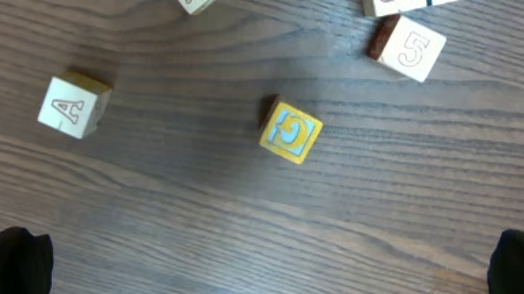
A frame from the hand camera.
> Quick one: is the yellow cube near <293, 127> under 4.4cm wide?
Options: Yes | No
Yes
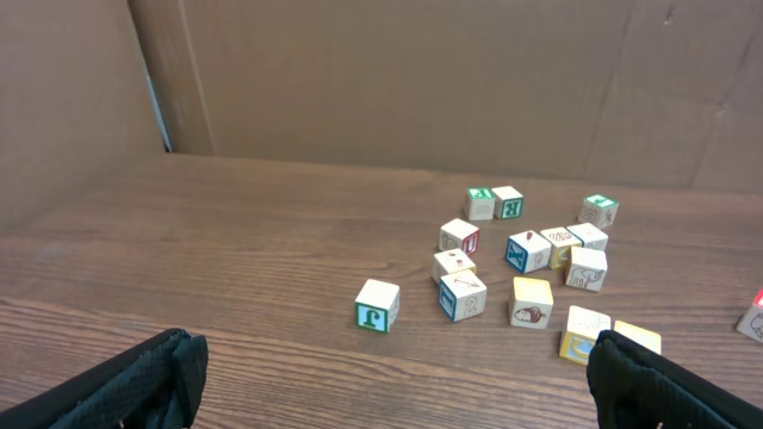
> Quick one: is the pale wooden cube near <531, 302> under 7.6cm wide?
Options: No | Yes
Yes
